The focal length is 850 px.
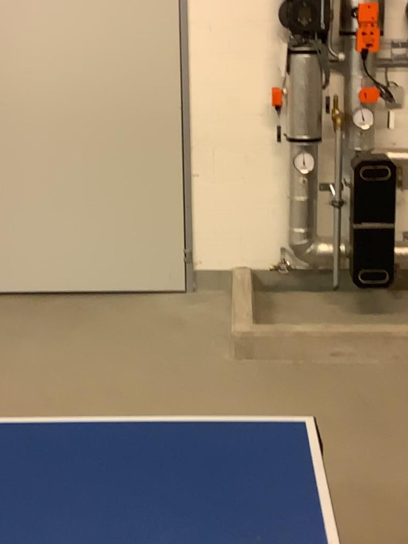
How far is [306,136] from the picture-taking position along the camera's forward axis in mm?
3886

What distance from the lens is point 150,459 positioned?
1432 mm

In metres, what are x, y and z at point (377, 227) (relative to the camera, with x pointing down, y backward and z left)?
(-0.21, -3.97, -0.82)

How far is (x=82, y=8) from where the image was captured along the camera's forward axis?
3861 mm

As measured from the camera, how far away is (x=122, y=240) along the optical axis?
13.9ft

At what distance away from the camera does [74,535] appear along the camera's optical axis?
1252 mm

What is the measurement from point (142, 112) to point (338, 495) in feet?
6.94

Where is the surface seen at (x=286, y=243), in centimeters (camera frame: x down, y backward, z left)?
(-14, -428, -41)

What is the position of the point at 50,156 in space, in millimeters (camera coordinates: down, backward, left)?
(-563, -4107, 748)

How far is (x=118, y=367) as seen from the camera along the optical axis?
3.50 meters

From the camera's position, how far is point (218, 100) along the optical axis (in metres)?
4.01

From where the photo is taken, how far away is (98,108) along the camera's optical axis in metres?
4.02

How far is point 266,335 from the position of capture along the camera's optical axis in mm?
3694
